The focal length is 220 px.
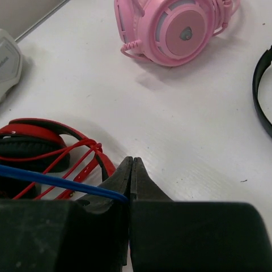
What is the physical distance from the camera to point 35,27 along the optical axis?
535 millimetres

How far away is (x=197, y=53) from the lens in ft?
0.981

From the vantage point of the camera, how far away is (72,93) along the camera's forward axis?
36.5 centimetres

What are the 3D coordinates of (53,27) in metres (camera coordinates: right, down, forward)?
(-0.183, -0.239, 0.491)

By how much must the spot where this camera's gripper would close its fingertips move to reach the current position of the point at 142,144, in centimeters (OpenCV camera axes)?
(1.0, -0.8, 12.9)

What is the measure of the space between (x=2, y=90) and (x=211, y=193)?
0.376 m

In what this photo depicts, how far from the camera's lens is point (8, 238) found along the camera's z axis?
0.031 meters

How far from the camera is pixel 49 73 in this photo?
16.18 inches

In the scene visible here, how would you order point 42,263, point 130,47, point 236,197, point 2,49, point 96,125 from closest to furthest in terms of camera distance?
point 42,263 → point 236,197 → point 130,47 → point 96,125 → point 2,49

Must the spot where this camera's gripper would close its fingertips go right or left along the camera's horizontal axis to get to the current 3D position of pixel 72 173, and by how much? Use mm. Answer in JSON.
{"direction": "left", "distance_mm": 79}

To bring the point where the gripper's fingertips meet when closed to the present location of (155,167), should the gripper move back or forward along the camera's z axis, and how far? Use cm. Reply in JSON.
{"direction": "forward", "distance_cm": 10.8}

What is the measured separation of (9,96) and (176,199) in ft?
1.179

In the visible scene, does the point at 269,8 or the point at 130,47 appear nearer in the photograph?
the point at 130,47

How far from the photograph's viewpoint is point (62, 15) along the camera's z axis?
51.0 centimetres

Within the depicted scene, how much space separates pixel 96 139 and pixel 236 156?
0.577 feet

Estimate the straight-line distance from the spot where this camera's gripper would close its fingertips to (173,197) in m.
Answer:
0.106

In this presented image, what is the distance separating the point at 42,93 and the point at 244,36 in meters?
0.334

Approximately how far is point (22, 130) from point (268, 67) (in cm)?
30.1

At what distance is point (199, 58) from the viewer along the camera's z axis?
1.044ft

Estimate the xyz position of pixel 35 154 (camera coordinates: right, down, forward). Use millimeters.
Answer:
(-104, 19, 234)

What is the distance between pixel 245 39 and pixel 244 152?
0.582 ft

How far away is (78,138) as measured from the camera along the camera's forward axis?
0.803 feet

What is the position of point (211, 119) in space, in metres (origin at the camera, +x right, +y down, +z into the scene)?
(0.091, -0.019, 0.265)

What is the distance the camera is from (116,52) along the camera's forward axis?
1.257ft

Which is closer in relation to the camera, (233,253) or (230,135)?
(233,253)

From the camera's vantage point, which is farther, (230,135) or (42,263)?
(230,135)

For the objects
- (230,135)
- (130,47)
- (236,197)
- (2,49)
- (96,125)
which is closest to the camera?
(236,197)
